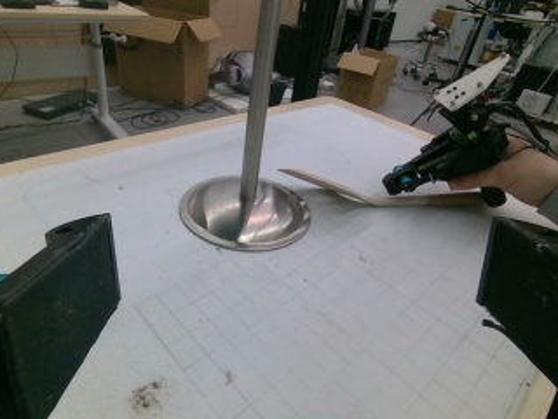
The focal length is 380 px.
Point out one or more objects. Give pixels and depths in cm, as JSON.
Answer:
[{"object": "spatula", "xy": [342, 189], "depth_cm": 47.8}]

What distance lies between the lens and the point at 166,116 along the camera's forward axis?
222.2cm

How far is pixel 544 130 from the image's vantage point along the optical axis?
9.955ft

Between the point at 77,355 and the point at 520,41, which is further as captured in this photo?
the point at 520,41

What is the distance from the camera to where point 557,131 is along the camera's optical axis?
3.00m

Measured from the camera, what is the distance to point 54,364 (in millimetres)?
61

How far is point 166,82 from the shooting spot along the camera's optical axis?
7.474ft

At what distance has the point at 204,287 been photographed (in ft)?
1.08

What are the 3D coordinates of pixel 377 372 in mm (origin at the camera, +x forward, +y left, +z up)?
(283, -73, -121)

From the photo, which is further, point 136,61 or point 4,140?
point 136,61

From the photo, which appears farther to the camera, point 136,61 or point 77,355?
point 136,61

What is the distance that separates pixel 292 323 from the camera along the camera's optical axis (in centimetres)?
30.9

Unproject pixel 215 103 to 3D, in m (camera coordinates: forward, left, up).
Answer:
(2.447, 0.417, 0.687)

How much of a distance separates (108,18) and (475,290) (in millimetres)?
1572

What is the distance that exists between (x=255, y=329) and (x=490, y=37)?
163.13 inches

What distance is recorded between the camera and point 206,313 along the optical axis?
0.30 meters

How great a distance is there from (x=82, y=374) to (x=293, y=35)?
9.693 feet

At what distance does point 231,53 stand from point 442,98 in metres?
2.47
